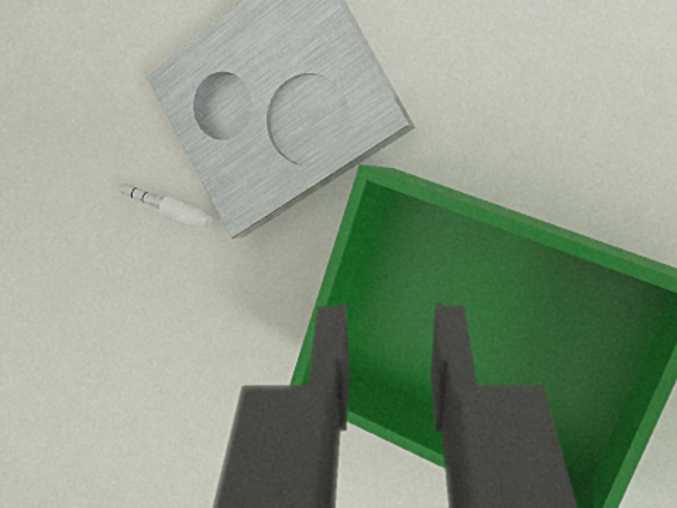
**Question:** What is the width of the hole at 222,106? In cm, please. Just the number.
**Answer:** 3.4

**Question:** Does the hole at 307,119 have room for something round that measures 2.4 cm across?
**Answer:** Yes.

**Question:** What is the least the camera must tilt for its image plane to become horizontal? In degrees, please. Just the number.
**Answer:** 23

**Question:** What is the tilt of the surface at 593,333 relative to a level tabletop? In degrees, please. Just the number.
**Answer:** 0

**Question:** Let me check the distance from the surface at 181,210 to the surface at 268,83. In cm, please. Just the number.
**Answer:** 8.3

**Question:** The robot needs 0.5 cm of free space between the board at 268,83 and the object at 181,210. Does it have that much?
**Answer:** Yes.

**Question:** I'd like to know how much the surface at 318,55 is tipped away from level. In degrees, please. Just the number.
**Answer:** 0

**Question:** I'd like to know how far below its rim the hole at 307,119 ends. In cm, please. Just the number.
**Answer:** 0.4

